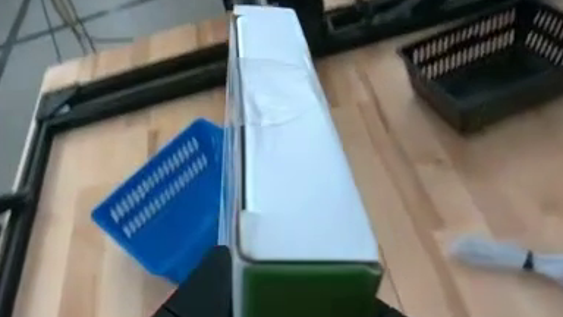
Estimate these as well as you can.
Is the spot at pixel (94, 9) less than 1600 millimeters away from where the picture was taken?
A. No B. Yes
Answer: A
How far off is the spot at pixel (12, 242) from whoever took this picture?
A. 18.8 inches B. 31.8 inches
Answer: A
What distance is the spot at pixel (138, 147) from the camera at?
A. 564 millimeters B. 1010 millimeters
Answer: A
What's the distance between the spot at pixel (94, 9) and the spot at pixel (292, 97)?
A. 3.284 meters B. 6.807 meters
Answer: A
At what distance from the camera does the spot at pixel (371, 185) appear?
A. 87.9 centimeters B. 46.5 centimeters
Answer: B
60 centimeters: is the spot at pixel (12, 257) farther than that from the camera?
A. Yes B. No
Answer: B
